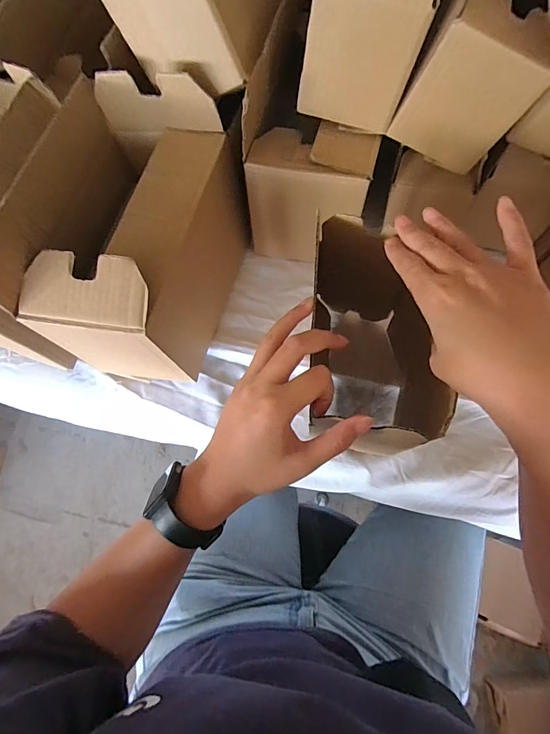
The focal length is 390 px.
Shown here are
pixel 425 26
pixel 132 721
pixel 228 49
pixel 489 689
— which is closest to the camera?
pixel 132 721

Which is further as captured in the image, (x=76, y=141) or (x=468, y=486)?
(x=468, y=486)

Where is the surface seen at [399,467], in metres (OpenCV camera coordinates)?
(0.149, 0.121, 0.462)

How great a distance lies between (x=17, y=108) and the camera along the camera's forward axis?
1.185ft

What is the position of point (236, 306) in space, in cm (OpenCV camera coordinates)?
(-5.1, -8.1, 51.6)

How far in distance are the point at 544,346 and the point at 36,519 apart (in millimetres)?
1218

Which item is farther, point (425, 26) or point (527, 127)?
point (527, 127)

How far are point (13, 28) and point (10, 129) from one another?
15.4cm

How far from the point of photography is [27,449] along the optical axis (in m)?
1.082

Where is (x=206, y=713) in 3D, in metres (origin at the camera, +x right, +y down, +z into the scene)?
(-0.041, 0.209, 0.233)

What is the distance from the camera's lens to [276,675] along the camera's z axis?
0.349 m

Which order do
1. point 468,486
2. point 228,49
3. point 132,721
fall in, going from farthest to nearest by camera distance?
point 468,486, point 228,49, point 132,721

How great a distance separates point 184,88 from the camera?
35.4 centimetres

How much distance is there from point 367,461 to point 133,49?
0.486m

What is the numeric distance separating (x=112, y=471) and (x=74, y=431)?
157mm

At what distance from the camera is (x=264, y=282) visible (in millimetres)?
535

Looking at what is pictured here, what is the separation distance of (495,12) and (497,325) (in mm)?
266

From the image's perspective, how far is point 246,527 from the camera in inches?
20.73

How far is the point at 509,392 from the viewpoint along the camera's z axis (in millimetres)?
209

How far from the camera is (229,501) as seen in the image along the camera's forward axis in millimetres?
281

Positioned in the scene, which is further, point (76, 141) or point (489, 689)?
point (489, 689)

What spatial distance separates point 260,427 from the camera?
264 millimetres

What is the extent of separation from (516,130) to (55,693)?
0.570 metres
